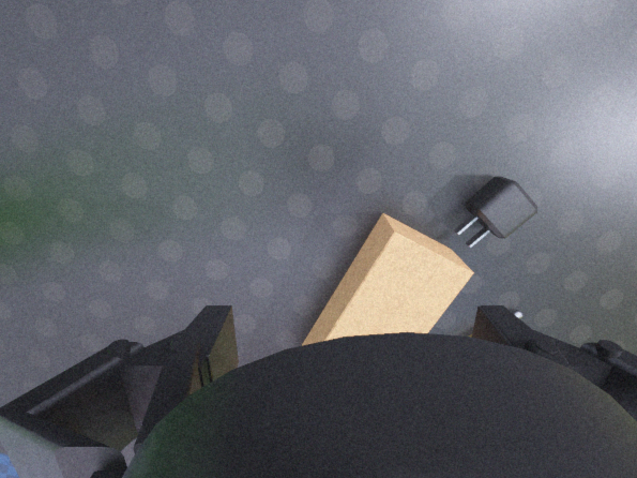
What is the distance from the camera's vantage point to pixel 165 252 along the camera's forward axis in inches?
9.35

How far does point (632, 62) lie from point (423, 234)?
0.153 metres

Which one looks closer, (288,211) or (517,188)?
(517,188)

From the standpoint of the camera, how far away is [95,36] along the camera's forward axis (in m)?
0.192

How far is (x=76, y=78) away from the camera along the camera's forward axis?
0.199m

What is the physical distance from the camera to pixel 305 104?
203 millimetres

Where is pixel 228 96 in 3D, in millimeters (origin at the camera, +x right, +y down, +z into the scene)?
(-54, -85, 202)

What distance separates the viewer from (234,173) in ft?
0.714

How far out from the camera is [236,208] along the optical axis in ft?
0.741

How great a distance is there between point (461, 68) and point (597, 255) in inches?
6.55

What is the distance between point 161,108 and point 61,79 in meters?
0.058

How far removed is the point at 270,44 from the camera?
0.192m

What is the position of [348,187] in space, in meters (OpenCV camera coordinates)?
(0.020, -0.034, 0.220)

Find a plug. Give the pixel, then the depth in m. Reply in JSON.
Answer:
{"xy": [498, 209], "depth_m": 0.198}

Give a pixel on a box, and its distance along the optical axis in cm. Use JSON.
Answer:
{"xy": [392, 285], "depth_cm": 20.1}

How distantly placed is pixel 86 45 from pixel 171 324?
19.0cm

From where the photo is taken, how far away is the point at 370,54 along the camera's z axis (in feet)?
0.634
